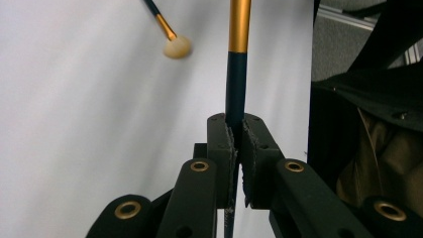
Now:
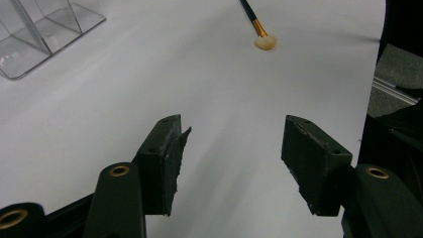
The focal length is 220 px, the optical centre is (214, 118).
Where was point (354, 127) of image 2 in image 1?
[298, 136]
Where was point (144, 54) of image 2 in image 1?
[14, 118]
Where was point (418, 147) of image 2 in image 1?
[367, 108]
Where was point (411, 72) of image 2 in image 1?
out of view
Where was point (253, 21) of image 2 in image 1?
[156, 17]
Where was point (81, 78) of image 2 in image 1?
out of view
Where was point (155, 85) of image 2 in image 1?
[41, 162]
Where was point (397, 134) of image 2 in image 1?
[346, 96]
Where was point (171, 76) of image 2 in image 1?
[60, 140]
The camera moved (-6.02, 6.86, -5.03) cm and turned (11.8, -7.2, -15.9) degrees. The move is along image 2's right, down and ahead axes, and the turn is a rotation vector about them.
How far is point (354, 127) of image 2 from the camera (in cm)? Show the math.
In image 1: (298, 136)
Lens distortion: small
Without the rotation = (298, 136) rotated by (-11.8, 7.2, 15.9) degrees = (321, 215)
Disparity in y = 215 − 127 = 88 px
Pixels from centre = 215 − 118 = 97 px
Depth = (focal length × move down − pixels from centre × move ahead) / disparity = (220 × 6.86 − 97 × (-5.03)) / 88 = (1509.2 − (-487.91)) / 88 = 1997.11 / 88 = 22.7 cm
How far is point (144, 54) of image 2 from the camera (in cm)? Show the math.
In image 1: (14, 118)
Lens distortion: small
Without the rotation = (14, 118) rotated by (-11.8, 7.2, 15.9) degrees = (61, 115)
Disparity in x = 61 − 144 = -83 px
Pixels from centre = 61 − 214 = -153 px
Depth = (focal length × move right − pixels from centre × move ahead) / disparity = (220 × (-6.02) − (-153) × (-5.03)) / (-83) = (-1324.4 − 769.59) / (-83) = -2093.99 / (-83) = 25.2 cm
